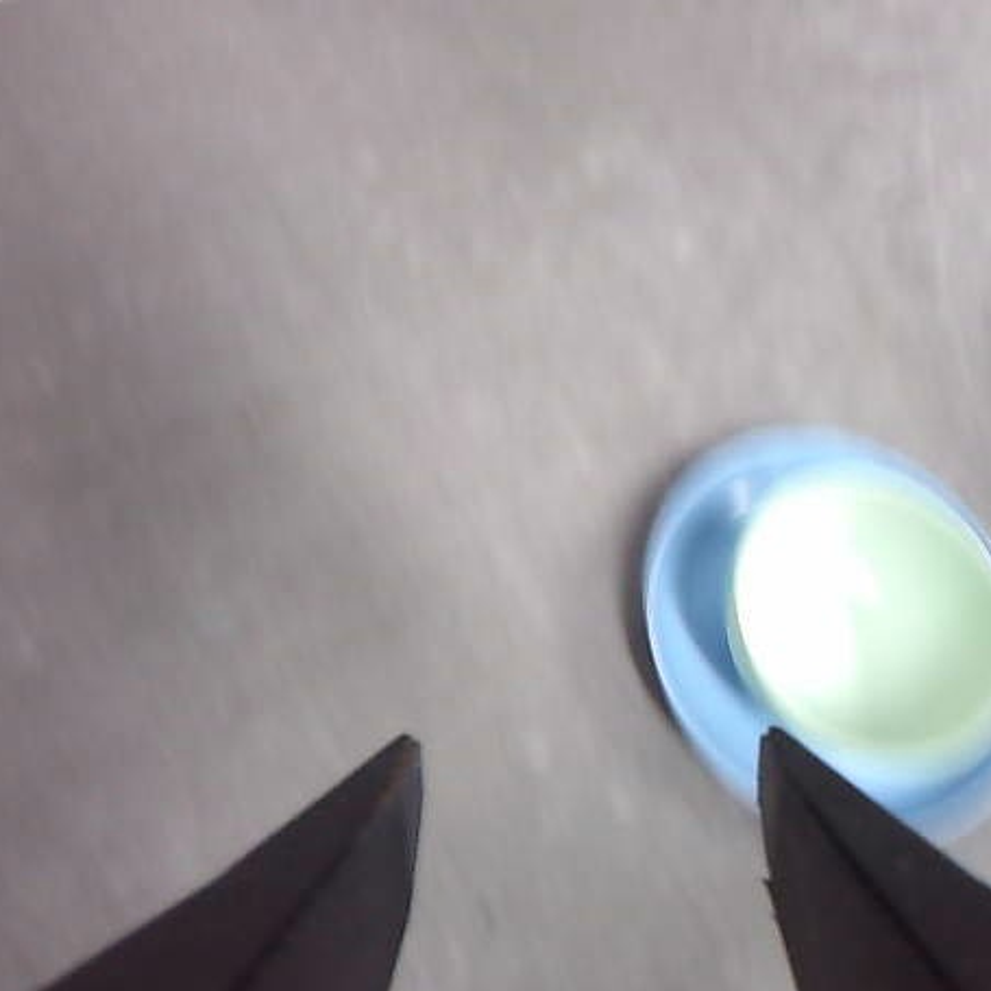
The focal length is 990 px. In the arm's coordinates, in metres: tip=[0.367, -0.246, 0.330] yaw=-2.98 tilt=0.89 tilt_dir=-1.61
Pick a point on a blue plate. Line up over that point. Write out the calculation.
Blue plate: pixel (704, 510)
Spot straight below the gripper: (415, 972)
Offset right in the image ≈ 0.121 m
Offset up in the image ≈ 0.203 m
Image right, in the arm's axes = (cos(yaw), sin(yaw)) = (cos(-2.98), sin(-2.98)) = (-0.987, -0.161)
Image up, in the arm's axes = (-sin(yaw), cos(yaw)) = (0.161, -0.987)
Move = offset right × image right + offset up × image up = 0.121 × (-0.987, -0.161) + 0.203 × (0.161, -0.987) = (-0.087, -0.220) m
Goal = tip + move = (0.367, -0.246) + (-0.087, -0.220) = (0.280, -0.466) m
Distance to move = √((-0.087)² + (-0.220)²) = 0.237 m
Lined up to begin with (within 0.02 m)? 0.237 ≥ 0.02, so no
